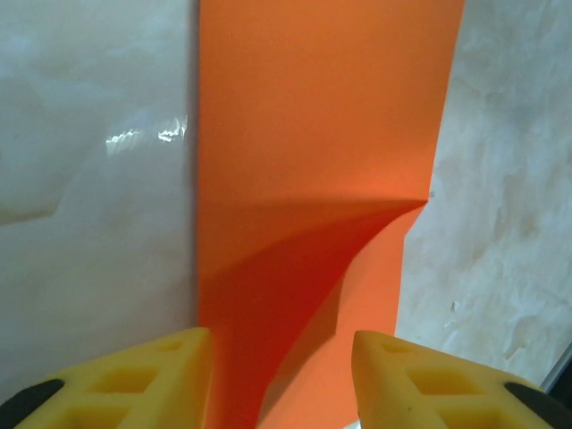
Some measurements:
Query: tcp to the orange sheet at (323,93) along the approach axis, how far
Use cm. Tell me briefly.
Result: Around 5.0 cm to go.
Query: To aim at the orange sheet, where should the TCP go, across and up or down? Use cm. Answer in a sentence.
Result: That's 1.3 cm right and 5.8 cm up.
